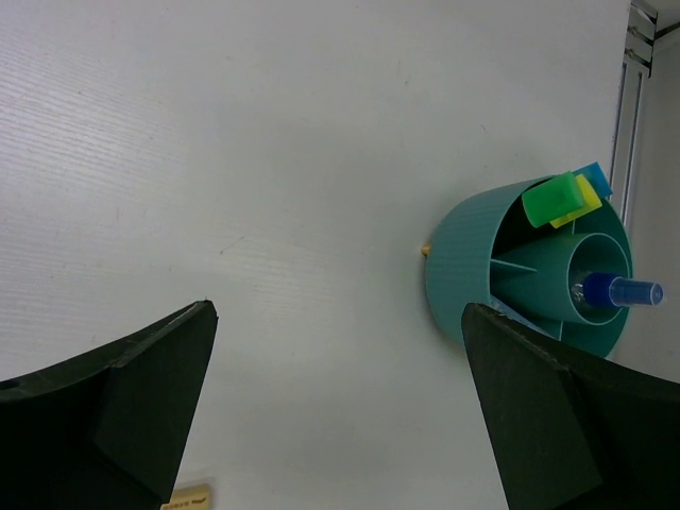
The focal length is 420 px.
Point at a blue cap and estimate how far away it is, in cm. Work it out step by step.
Position in the image: (591, 172)
Edge pixels: (585, 167), (601, 197)
Apparent size = sqrt((601 - 585)**2 + (197 - 167)**2) = 34 px
Physical size ~ 2.3 cm
Depth = focal length * physical size / apparent size = 420 * 2.3 / 34 = 28.4 cm
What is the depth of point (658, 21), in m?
0.529
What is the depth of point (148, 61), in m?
0.281
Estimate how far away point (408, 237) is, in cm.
35.7
